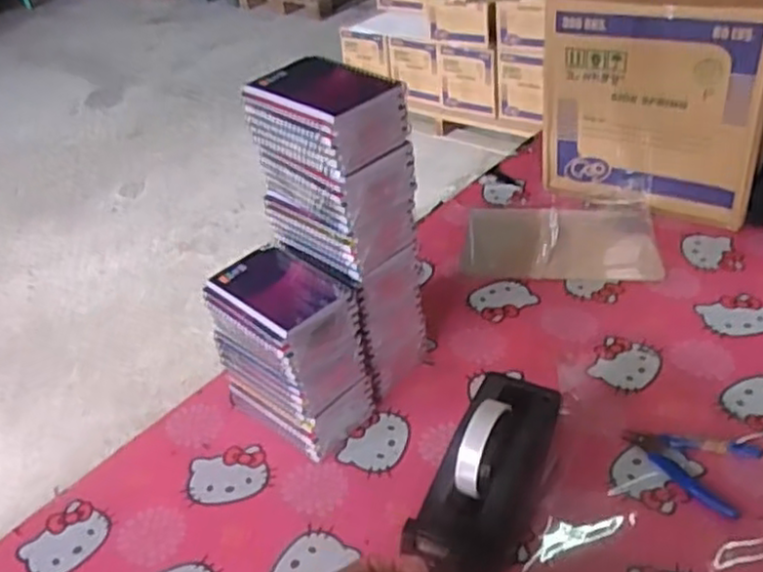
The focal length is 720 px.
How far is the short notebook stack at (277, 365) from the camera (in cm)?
74.8
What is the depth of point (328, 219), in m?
0.715
